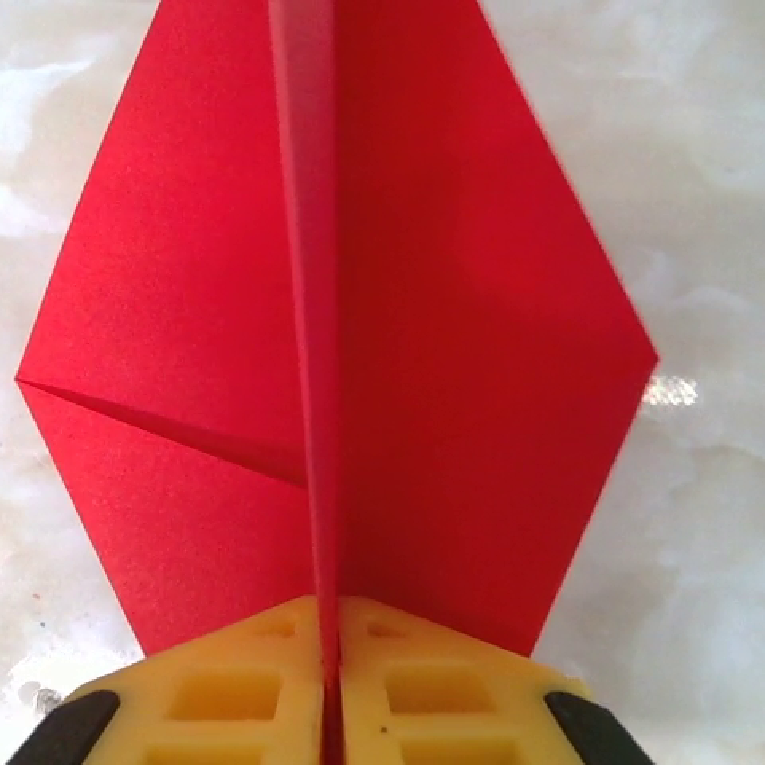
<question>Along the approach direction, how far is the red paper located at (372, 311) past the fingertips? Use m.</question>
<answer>0.028 metres</answer>
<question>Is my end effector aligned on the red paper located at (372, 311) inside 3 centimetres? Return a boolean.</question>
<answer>false</answer>
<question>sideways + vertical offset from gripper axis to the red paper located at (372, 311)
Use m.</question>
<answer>right by 0.006 metres, up by 0.040 metres</answer>
